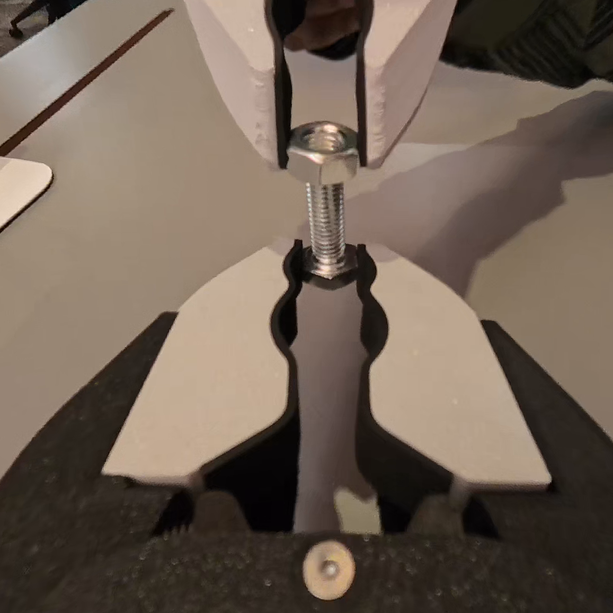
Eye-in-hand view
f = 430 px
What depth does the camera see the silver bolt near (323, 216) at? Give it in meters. 0.11 m
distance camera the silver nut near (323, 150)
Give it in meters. 0.09 m
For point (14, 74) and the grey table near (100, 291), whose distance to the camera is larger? point (14, 74)
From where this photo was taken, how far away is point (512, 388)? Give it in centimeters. 8 cm
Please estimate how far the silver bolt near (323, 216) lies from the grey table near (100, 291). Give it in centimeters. 21 cm
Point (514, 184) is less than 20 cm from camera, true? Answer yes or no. no
